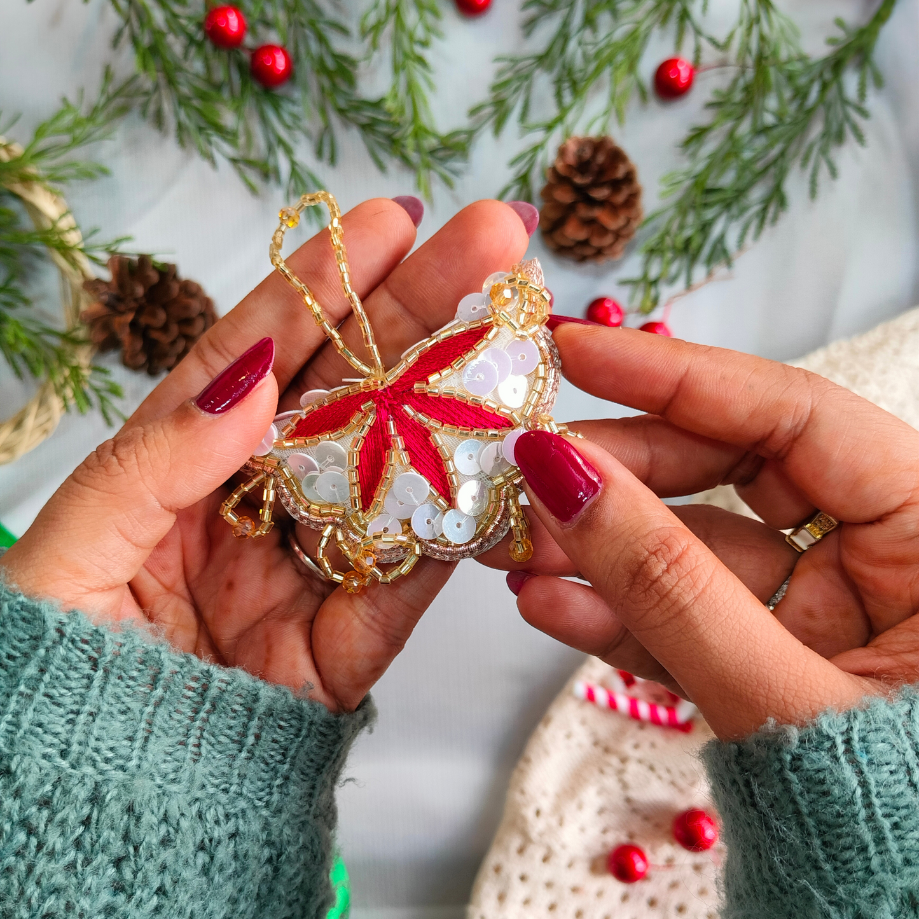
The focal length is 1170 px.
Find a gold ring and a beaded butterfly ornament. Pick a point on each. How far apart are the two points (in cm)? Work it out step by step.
Gold ring: at (811, 531), depth ~ 25.1 cm
Beaded butterfly ornament: at (411, 431), depth ~ 24.3 cm
Gap in the image plane ~ 8.8 cm
Depth gap = 25.1 - 24.3 = 0.8 cm
Total distance = sqrt(gap in the image plane**2 + depth gap**2) = sqrt(8.8**2 + 0.8**2) = 8.8 cm
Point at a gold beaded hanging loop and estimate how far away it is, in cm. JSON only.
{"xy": [346, 281], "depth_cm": 24.3}
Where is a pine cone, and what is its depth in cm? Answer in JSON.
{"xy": [147, 313], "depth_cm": 29.9}
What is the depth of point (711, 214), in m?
0.323
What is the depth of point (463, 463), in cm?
23.9
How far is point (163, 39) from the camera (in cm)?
30.0
